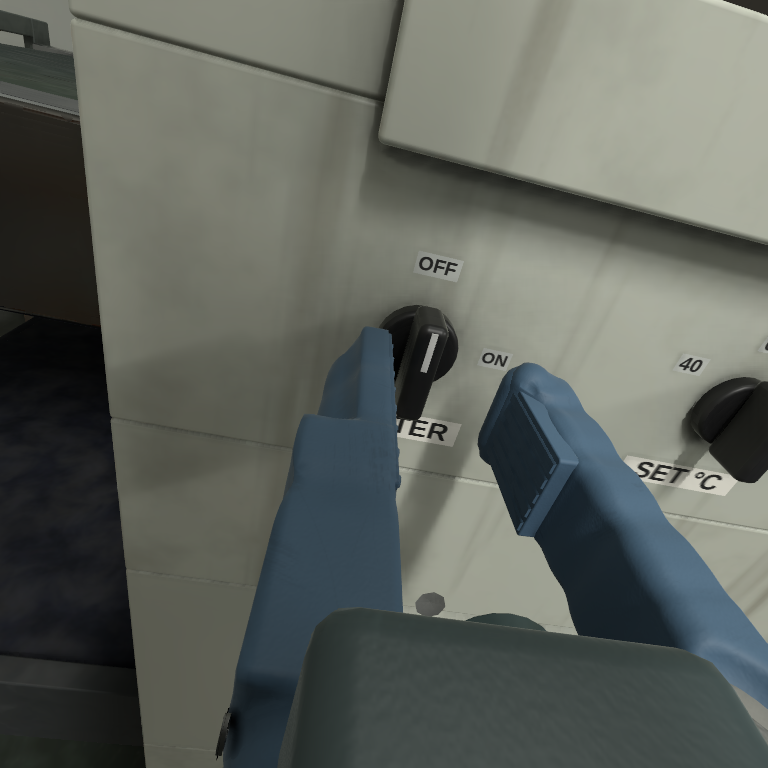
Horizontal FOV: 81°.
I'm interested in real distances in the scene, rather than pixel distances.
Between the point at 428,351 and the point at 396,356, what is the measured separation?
0.085ft

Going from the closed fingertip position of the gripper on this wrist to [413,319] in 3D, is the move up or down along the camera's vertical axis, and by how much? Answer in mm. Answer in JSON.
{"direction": "up", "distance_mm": 20}

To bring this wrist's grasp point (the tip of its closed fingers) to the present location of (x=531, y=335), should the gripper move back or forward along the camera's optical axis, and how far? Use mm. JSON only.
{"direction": "forward", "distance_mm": 24}

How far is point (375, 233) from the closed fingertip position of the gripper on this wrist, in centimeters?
4.9

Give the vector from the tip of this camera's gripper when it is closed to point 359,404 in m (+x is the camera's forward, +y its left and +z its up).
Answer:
(-0.047, 0.005, -0.008)

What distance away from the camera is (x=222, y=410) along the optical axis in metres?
0.192

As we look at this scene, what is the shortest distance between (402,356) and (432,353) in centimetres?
2.5

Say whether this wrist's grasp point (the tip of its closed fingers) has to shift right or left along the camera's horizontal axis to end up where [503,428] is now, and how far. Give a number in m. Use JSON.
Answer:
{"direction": "right", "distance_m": 0.037}

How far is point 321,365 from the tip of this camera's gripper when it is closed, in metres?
0.040

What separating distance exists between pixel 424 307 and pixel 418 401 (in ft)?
0.108

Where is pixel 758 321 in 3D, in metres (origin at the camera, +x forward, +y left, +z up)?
(0.173, -0.144, 0.024)

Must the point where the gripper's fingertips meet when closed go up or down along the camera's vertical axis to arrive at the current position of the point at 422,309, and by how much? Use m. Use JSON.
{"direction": "up", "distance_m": 0.022}

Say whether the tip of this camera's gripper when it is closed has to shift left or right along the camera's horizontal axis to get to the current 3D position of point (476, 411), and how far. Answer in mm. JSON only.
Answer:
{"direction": "right", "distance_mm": 40}

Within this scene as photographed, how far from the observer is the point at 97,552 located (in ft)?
1.628

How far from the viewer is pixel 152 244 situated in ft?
0.511

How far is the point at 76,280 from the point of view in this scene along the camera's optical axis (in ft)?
0.934

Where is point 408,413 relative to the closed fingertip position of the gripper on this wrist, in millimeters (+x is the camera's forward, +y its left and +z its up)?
(9, -9, -14)

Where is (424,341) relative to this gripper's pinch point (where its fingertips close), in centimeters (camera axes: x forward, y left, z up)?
(-0.6, -1.3, 1.0)

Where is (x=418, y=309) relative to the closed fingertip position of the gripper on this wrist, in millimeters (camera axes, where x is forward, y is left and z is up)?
(7, -12, 23)

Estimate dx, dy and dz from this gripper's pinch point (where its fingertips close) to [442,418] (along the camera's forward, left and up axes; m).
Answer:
(0.045, -0.026, -0.018)
